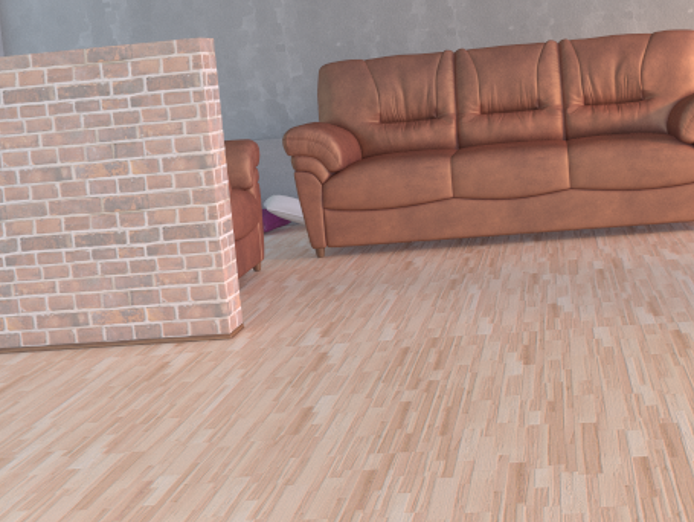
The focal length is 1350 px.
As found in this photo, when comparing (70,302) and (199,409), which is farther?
(70,302)

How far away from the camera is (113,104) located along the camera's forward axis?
186 inches

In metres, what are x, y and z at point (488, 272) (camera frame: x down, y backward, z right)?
(0.05, -5.73, 0.60)

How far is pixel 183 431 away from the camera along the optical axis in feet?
11.7

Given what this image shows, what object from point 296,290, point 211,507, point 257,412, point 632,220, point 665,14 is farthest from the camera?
point 665,14

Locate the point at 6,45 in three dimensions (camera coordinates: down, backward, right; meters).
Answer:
(-1.36, -8.53, -2.15)

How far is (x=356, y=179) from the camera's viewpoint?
6550 millimetres

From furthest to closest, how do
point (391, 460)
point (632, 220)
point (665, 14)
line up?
1. point (665, 14)
2. point (632, 220)
3. point (391, 460)

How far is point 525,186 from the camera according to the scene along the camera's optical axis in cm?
643

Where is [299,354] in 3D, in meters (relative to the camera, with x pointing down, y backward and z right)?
(0.30, -4.40, -0.15)

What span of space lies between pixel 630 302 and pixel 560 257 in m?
1.23

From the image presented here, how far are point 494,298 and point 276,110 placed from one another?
11.7 feet

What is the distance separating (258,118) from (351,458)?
5.40 metres

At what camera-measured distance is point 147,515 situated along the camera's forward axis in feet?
9.50

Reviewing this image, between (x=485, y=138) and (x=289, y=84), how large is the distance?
174 cm

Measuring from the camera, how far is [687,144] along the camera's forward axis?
6.35m

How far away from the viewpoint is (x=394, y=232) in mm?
6577

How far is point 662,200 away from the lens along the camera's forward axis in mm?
6364

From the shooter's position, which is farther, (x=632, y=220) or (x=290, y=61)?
(x=290, y=61)

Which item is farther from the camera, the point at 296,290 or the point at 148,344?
the point at 296,290

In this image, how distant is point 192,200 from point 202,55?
50 centimetres

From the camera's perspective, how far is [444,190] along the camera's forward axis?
256 inches

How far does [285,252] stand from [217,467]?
151 inches
